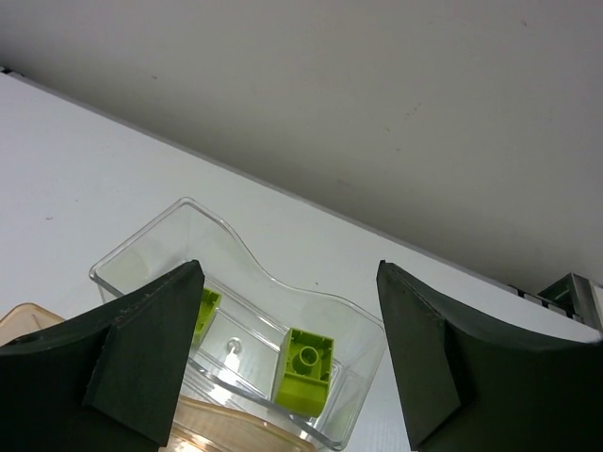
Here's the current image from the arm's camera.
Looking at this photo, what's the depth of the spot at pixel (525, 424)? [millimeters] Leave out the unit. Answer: 57
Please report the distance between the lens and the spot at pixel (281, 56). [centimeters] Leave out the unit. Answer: 31.8
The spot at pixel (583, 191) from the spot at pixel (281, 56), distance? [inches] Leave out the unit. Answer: 11.7
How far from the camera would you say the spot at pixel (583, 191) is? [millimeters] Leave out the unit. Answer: 331
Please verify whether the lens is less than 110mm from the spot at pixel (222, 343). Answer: No
